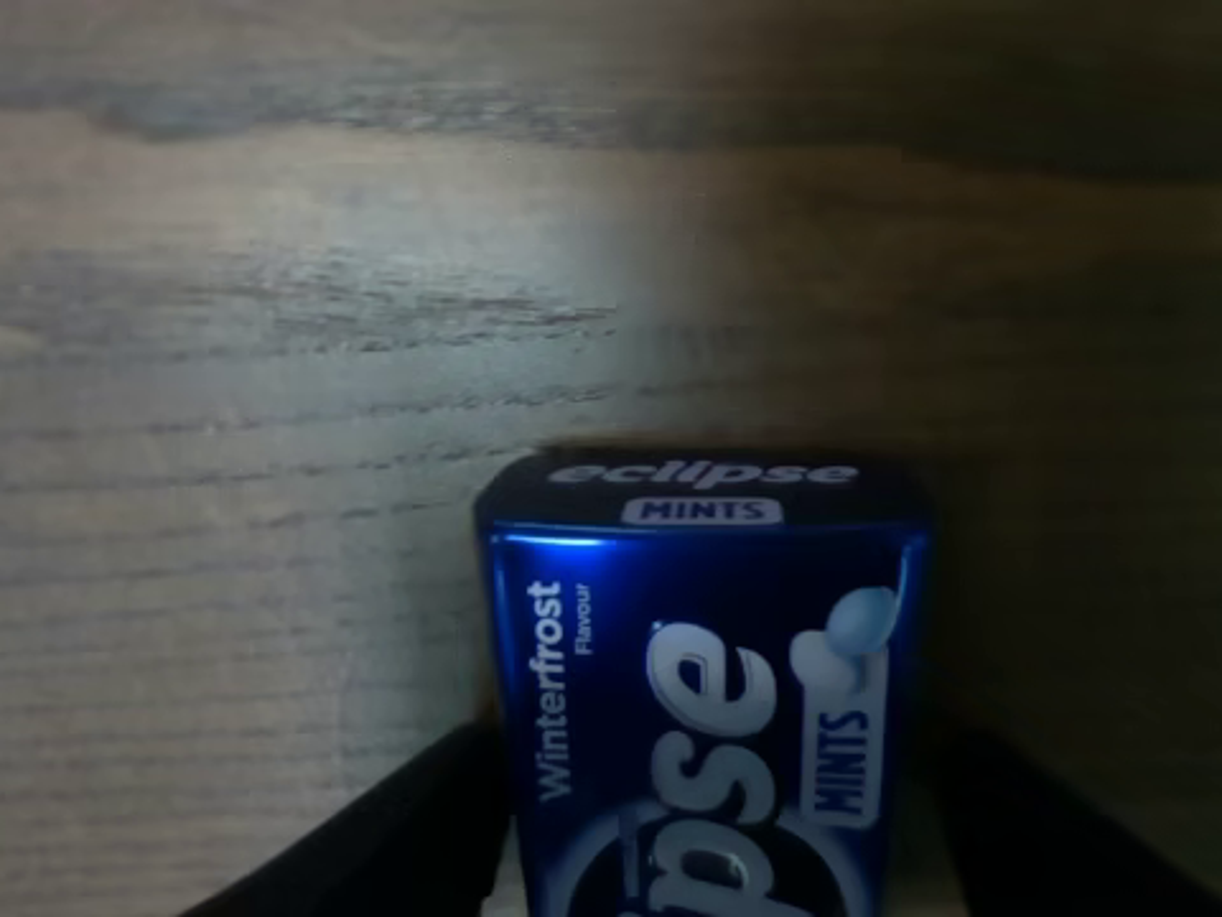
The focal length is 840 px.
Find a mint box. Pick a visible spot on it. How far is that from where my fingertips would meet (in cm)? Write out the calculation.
Where the fingertips would meet: pixel (736, 723), depth ~ 9.9 cm
Mint box: pixel (709, 668), depth ~ 7.0 cm
Forward = object depth - fingertip depth = 7.0 - 9.9 = -2.9 cm
Right of the fingertips ~ -0.2 cm
Down from the fingertips ~ -1.3 cm
Distance = sqrt(forward**2 + right**2 + down**2) = sqrt((-2.9)**2 + (-0.2)**2 + (-1.3)**2) = 3.2 cm
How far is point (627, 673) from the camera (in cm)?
7.1
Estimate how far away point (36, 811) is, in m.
0.098
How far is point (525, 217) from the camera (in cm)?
8.2
